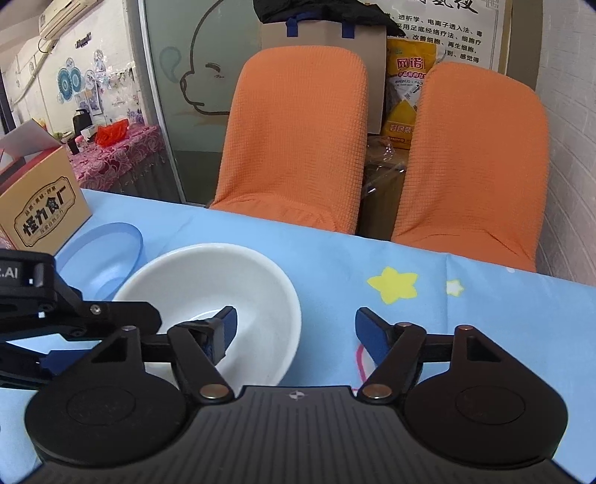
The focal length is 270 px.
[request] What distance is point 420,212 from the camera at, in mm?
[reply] 604 mm
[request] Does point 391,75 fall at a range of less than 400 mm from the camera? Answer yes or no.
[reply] no
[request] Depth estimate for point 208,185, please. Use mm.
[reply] 1567 mm
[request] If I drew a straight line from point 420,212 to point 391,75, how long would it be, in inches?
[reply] 20.4 in
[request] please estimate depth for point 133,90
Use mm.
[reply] 1275 mm
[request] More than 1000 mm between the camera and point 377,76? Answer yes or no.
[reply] no
